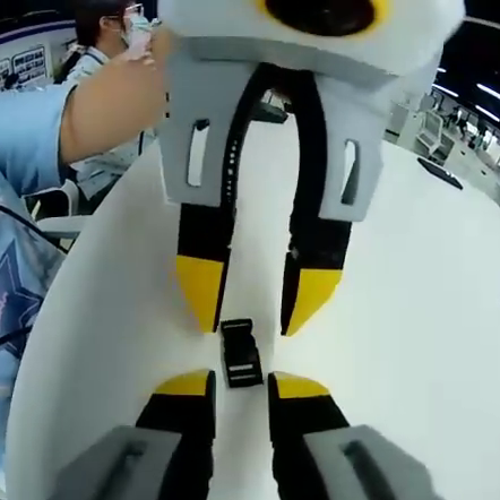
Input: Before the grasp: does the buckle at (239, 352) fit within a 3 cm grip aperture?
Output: Yep
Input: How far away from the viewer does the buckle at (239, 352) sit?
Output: 5.0 in
